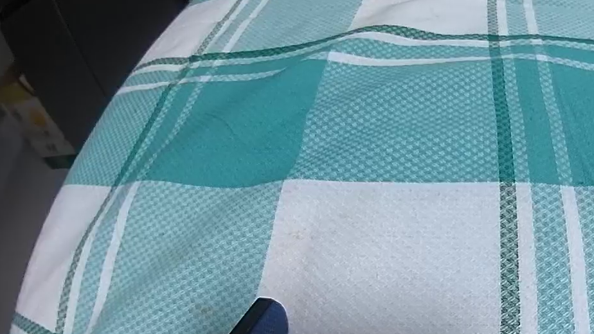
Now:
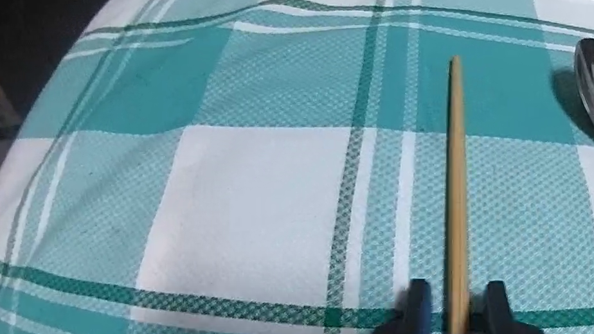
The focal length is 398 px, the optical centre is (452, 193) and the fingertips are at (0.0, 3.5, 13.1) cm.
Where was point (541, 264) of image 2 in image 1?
out of view
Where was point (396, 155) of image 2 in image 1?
[560, 215]
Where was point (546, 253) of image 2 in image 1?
out of view
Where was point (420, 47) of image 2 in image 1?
[554, 82]
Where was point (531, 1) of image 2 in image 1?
out of view
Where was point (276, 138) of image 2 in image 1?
[408, 197]
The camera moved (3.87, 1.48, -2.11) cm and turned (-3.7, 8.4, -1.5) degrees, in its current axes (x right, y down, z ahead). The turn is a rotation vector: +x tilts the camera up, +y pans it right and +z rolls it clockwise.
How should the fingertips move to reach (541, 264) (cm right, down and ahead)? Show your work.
In image 1: out of view, so can't triangulate
Depth ~ 14.0 cm
Right of the camera = (x - centre x) * depth / focal length = (541 - 452) * 14.0 / 398 = 3.1 cm
Down from the camera = (y - centre y) * depth / focal length = (264 - 193) * 14.0 / 398 = 2.5 cm
Offset = (right, down, depth) - fingertips = (3.1, 2.5, 14.0) - (0.0, 3.5, 13.1) = (3.1, -1.0, 0.9) cm
Between the fingers? maybe
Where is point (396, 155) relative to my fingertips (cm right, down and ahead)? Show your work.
In image 1: (560, 215)
Lens distortion: small
With the camera's turn undone = (560, 215) rotated by (3.7, -8.4, 1.5) degrees = (499, 191)
Parallax in x = 499 - 396 = 103 px
Pixels from centre = 499 - 452 = 47 px
Depth = (focal length * move right - pixels from centre * move ahead) / parallax = (398 * 3.87 - 47 * (-2.11)) / 103 = (1540.26 - (-99.17)) / 103 = 1639.43 / 103 = 15.9 cm
Right of the camera = (x - centre x) * depth / focal length = (396 - 452) * 15.9 / 398 = -2.2 cm
Down from the camera = (y - centre y) * depth / focal length = (155 - 193) * 15.9 / 398 = -1.5 cm
Offset = (right, down, depth) - fingertips = (-2.2, -1.5, 15.9) - (0.0, 3.5, 13.1) = (-2.2, -5.0, 2.8) cm
Between the fingers? no
